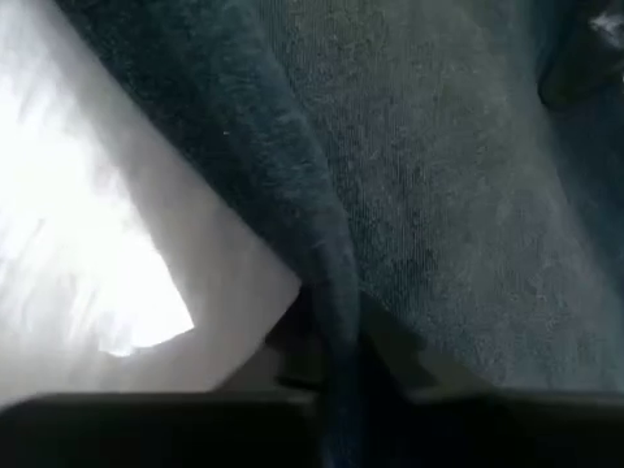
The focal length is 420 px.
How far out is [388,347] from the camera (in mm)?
73

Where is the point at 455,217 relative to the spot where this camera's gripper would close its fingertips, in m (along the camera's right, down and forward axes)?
(0.046, -0.025, 0.041)

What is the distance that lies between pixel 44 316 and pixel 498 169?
16.4 cm

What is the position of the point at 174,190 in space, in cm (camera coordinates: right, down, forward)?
(-2.8, -0.9, 8.5)

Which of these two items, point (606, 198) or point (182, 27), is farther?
point (606, 198)

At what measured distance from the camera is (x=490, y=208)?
16.5 centimetres

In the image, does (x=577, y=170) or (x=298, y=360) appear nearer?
(x=298, y=360)

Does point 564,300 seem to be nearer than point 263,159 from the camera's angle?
No

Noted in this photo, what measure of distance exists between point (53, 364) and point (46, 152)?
0.036m

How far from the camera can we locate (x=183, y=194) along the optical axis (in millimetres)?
86

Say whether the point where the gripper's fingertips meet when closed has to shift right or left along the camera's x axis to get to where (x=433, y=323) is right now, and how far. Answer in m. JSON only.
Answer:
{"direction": "right", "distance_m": 0.035}

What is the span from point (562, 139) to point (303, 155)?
0.552ft

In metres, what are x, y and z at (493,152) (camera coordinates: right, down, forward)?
(0.072, -0.032, 0.172)

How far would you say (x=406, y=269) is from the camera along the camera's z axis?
13.3cm

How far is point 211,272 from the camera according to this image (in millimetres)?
86

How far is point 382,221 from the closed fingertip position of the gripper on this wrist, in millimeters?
35

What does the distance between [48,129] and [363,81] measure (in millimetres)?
94

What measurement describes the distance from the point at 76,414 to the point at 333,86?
0.373 feet

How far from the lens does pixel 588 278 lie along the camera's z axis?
0.675 ft

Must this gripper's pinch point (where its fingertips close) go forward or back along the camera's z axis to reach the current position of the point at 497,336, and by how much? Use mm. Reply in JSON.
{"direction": "forward", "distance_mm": 46}

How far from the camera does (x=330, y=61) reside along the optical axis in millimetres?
127

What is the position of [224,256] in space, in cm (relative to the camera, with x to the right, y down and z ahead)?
(-1.9, 0.5, 9.0)

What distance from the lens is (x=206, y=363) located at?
82 mm

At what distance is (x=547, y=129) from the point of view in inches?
8.13

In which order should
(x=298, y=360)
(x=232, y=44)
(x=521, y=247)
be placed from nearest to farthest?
(x=298, y=360) → (x=232, y=44) → (x=521, y=247)

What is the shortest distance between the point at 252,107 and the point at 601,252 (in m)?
0.205

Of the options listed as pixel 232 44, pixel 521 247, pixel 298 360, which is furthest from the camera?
pixel 521 247
